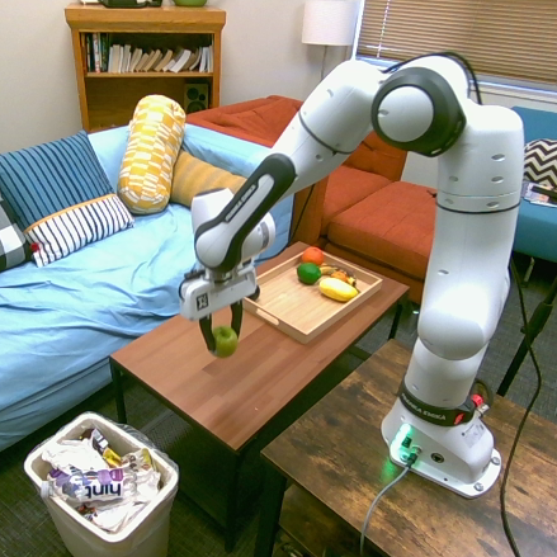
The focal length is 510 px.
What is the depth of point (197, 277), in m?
1.056
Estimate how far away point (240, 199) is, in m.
0.858
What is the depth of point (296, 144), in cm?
80.5
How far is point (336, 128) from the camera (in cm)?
76.8
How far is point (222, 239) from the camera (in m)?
0.895
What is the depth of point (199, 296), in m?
1.059
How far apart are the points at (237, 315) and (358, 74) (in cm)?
57.8
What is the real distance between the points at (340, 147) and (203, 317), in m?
0.458
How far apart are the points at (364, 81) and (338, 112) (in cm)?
5.4
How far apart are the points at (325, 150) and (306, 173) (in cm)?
4.5
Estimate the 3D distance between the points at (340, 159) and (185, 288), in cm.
40.3
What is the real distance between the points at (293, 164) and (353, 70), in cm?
15.6
